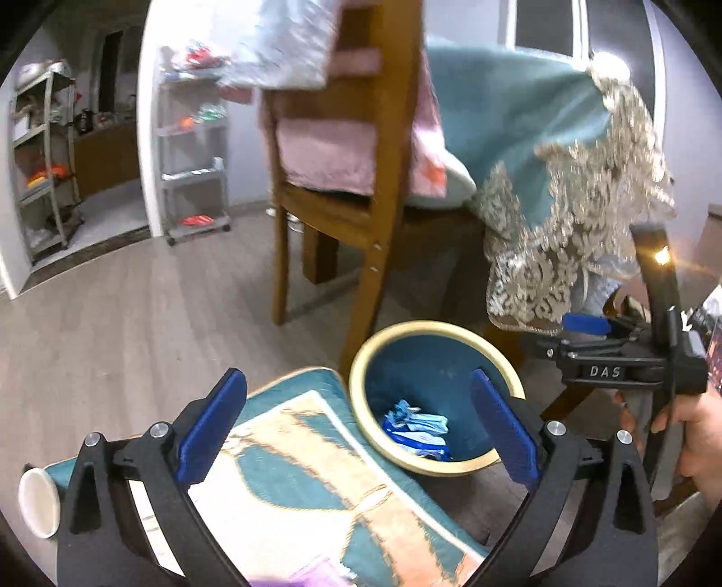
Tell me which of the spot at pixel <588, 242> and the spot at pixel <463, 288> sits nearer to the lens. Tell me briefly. The spot at pixel <588, 242>, by the look of it.
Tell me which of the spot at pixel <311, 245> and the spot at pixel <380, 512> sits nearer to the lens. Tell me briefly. The spot at pixel <380, 512>, by the look of it.
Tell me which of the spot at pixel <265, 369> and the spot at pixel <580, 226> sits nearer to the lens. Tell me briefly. The spot at pixel <580, 226>, by the look of it.
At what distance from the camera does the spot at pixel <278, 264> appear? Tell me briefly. The depth is 70.6 centimeters.
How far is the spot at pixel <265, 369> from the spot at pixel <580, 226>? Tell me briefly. 71.6 centimeters
